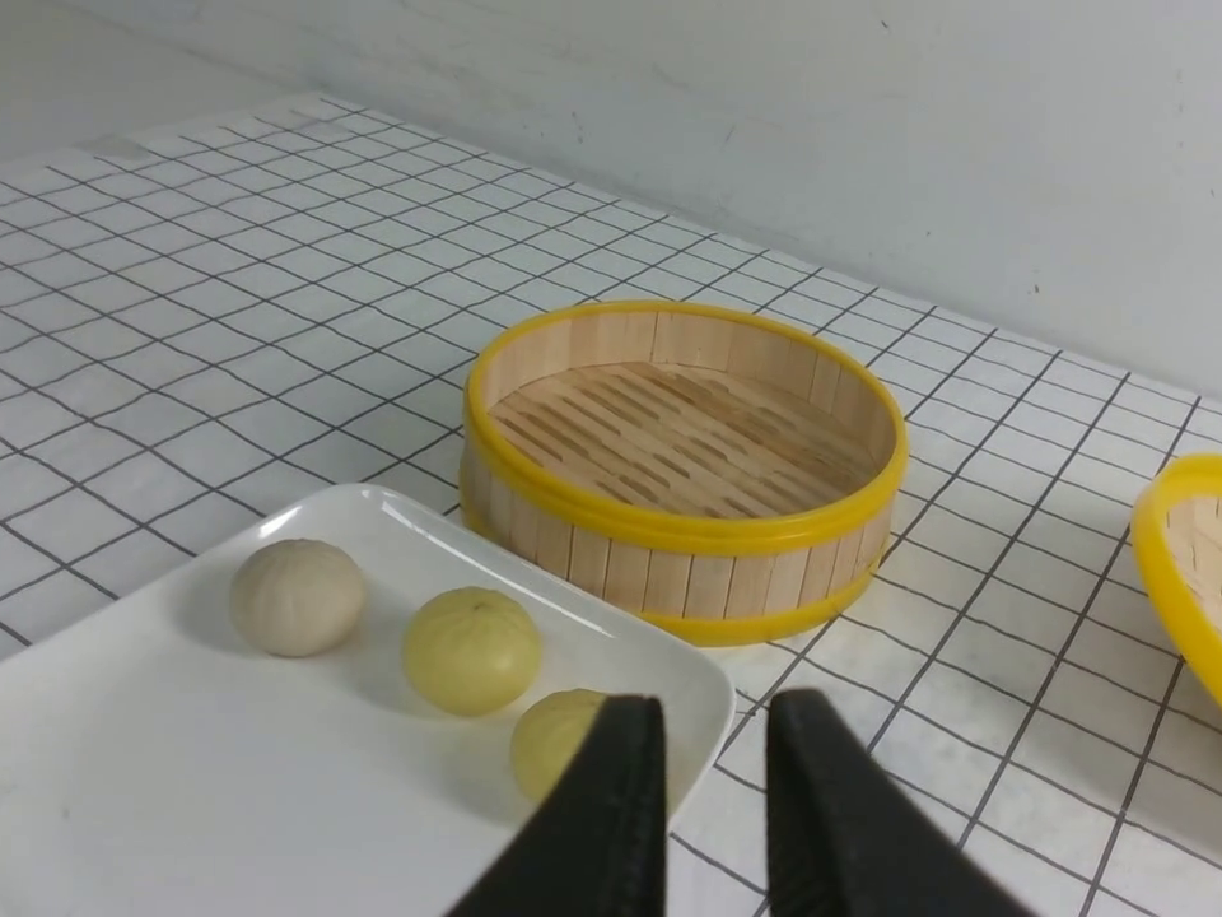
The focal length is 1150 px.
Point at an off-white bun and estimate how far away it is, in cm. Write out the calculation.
Pixel: (301, 583)
Edges: (229, 598), (364, 598)
Apparent size = 364 - 229 = 135 px
Real size ≈ 5.3 cm
Depth = focal length · real size / apparent size = 1150 · 5.3 / 135 = 45.1 cm
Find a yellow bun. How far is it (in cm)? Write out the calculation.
Pixel: (555, 724)
Edges: (518, 782), (577, 690)
Apparent size = √((577 - 518)² + (782 - 690)²) = 109 px
Real size ≈ 3.9 cm
Depth = focal length · real size / apparent size = 1150 · 3.9 / 109 = 41.1 cm
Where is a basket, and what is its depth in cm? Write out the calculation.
Pixel: (685, 456)
Edges: (466, 412), (889, 522)
Apparent size = √((889 - 466)² + (522 - 412)²) = 437 px
Real size ≈ 20.5 cm
Depth = focal length · real size / apparent size = 1150 · 20.5 / 437 = 53.9 cm
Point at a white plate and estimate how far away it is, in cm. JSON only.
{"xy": [159, 772], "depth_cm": 43.0}
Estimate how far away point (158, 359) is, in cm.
71.1
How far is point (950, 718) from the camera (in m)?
0.502
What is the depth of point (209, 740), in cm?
44.5
